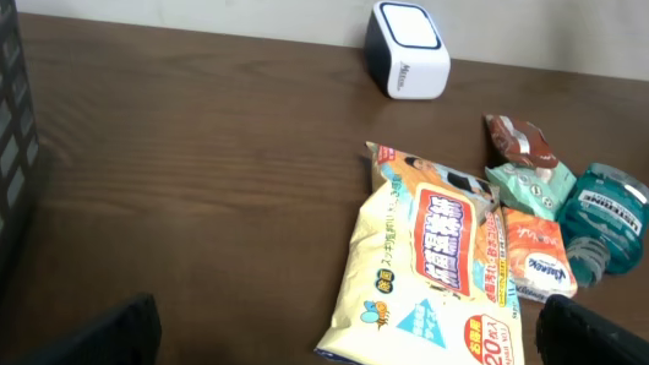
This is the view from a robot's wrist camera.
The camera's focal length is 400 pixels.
is the surface at (91, 348) closer than 4 inches to the camera
(Y/N)
Answer:
Y
How far from the camera would you say the surface at (566, 255) is? Reply in plain English.
Answer:
About 12.0 inches from the camera.
Check: the surface at (7, 353) nearer than 5.5 inches to camera? (Y/N)
Answer:
N
Check whether the distance from the camera to the surface at (229, 199) is below 20 inches. (Y/N)
Answer:
Y
What is the distance between the camera and the surface at (390, 178)? Reply in plain English.
Answer:
The camera is 12.3 inches from the surface at (390, 178).
If I'm looking through this camera, how far away is the surface at (112, 168)? Reply in plain English.
Answer:
12.9 inches from the camera.
What distance is the surface at (623, 218) from the camera at? Reply in plain English.
Answer:
The depth is 13.3 inches.
